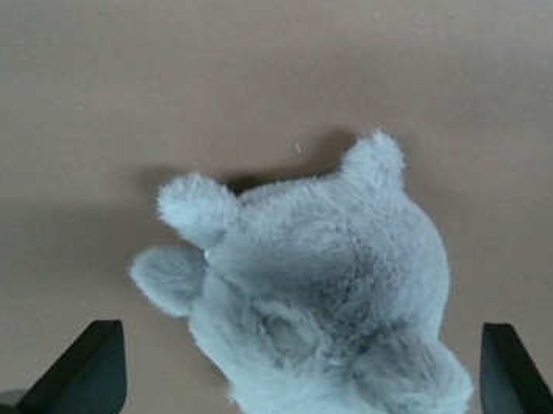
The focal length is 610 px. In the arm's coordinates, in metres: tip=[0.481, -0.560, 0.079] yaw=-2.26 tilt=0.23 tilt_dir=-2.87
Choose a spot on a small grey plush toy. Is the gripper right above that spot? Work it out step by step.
Small grey plush toy: pixel (313, 310)
Going straight down, the gripper lands at: (294, 322)
Error right in the image ≈ 0.005 m
Error up in the image ≈ 0.003 m
Image right, in the arm's axes = (cos(yaw), sin(yaw)) = (cos(-2.26), sin(-2.26)) = (-0.636, -0.772)
Image up, in the arm's axes = (-sin(yaw), cos(yaw)) = (0.772, -0.636)
Move = error right × image right + error up × image up = 0.005 × (-0.636, -0.772) + 0.003 × (0.772, -0.636) = (-0.001, -0.006) m
New position = tip + move = (0.481, -0.560) + (-0.001, -0.006) = (0.480, -0.566) m
Length of the move = √((-0.001)² + (-0.006)²) = 0.006 m
Lined up (within 0.02 m)? 0.006 < 0.02, so yes
